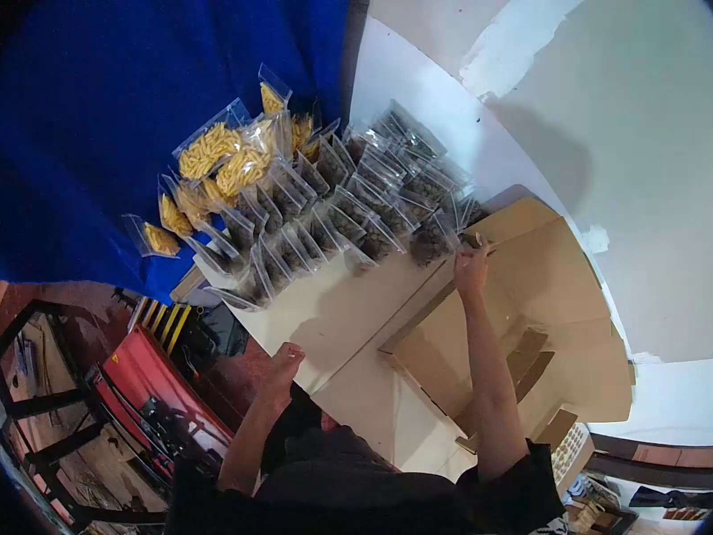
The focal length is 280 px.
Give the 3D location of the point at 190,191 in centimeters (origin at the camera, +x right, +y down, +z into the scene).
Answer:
(-42.9, -19.1, 59.4)

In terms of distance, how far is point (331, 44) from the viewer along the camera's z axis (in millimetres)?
468

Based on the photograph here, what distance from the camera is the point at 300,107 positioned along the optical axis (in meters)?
0.66

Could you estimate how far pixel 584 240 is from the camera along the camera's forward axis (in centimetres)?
42.9

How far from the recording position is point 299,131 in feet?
2.29

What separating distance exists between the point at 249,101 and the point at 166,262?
53.6 cm

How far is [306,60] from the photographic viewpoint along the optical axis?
514 millimetres

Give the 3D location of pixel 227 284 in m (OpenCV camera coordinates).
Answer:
(-0.289, 0.039, 0.569)

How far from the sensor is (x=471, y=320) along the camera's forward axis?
44.0 cm

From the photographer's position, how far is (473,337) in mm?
420

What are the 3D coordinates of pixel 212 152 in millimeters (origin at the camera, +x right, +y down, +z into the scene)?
(-348, -270, 553)

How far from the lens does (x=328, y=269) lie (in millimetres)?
613

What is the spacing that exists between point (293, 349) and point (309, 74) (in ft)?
2.13

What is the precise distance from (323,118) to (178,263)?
0.61m

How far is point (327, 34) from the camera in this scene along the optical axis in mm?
445
